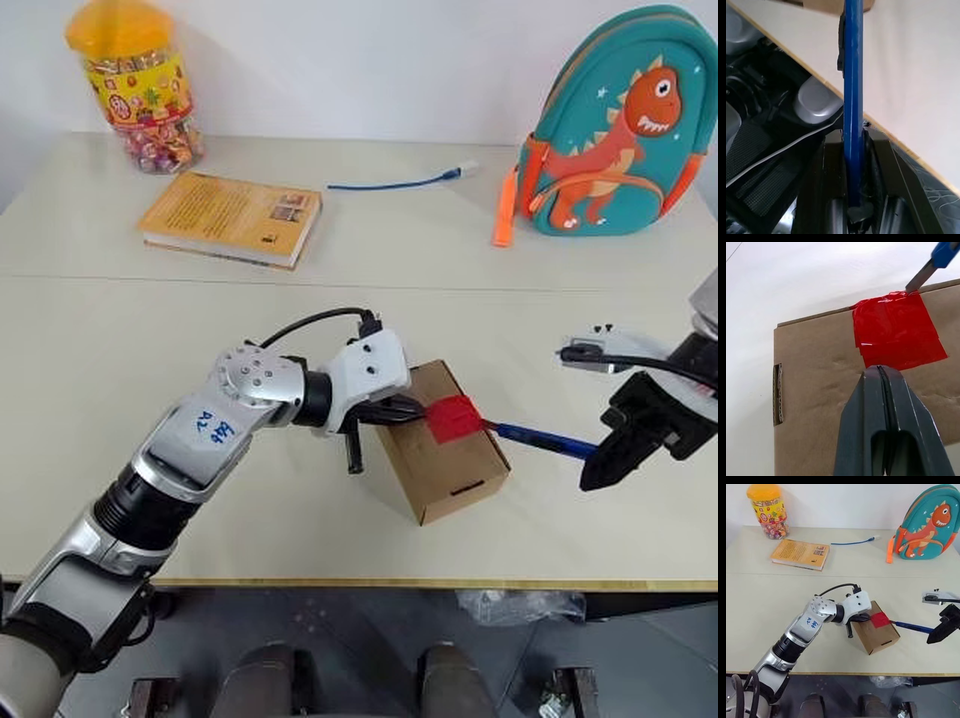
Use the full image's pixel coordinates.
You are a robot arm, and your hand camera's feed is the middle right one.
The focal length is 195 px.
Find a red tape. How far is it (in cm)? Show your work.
Location: (897, 330)
Endpoints: (855, 343), (931, 321)
Apparent size = sqrt((931 - 855)^2 + (343 - 321)^2) = 79 px
True size ≈ 5.2 cm
Distance from the camera = focal length * true size / apparent size = 195 * 5.2 / 79 = 12.8 cm
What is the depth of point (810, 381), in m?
0.113
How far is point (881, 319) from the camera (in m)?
0.132
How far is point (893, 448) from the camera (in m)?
0.060
